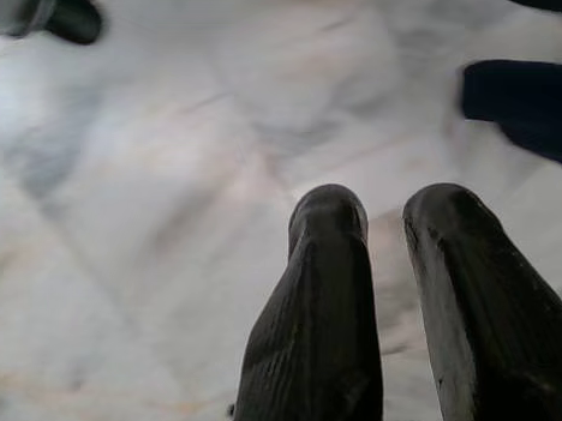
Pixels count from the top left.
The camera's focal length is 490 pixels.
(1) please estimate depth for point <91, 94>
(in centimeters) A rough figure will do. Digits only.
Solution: 62
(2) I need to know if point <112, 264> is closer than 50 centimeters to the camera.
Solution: no
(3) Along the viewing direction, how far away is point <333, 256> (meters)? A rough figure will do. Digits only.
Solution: 0.07
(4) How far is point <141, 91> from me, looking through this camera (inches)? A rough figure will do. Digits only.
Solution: 25
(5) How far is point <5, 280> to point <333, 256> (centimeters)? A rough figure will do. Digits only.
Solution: 70
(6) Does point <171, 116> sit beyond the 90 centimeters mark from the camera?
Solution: no
